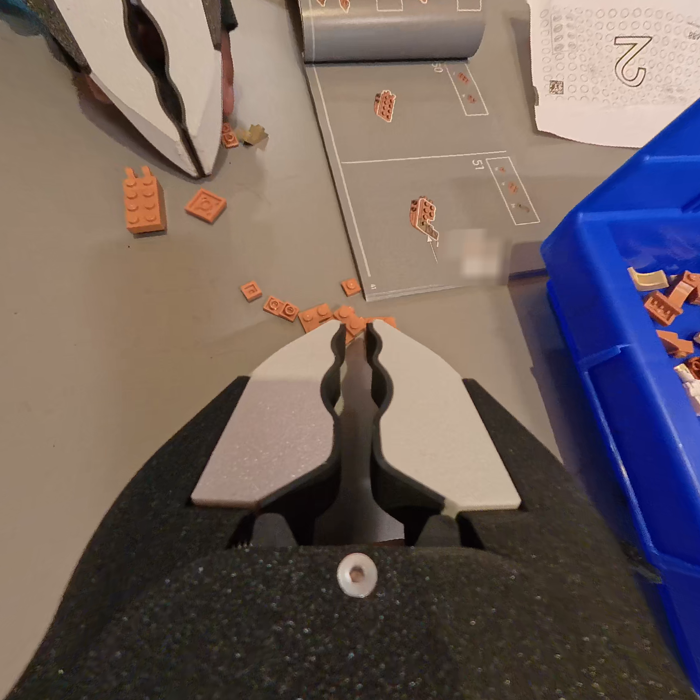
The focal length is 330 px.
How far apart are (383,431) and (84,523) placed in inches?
5.23

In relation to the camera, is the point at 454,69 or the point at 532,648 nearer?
the point at 532,648

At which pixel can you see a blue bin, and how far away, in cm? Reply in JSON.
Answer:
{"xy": [593, 337], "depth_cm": 13.8}

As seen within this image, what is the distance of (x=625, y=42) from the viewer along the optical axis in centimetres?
25.3

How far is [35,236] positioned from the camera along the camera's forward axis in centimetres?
17.1

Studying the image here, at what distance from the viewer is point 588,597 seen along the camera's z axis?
5.1 centimetres

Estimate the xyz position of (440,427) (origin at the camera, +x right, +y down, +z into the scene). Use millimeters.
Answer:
(22, 19, 79)

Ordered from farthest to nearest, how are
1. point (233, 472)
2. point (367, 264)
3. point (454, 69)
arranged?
point (454, 69) → point (367, 264) → point (233, 472)

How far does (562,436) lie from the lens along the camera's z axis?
0.526ft

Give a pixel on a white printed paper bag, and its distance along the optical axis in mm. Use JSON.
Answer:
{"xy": [622, 61], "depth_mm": 254}

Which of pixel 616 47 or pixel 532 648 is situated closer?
pixel 532 648

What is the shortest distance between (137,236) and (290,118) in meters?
0.12

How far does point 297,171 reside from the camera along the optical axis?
0.20 metres

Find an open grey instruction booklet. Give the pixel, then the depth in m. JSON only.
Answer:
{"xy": [410, 159], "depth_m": 0.210}

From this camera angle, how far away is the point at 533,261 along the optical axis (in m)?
0.19

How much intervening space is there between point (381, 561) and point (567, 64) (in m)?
0.36

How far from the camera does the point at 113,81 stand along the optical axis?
155 mm

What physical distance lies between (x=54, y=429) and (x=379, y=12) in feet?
0.97

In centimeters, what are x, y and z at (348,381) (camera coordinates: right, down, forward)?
(0.0, 1.5, 16.1)

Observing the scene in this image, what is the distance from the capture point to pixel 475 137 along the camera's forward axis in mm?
222
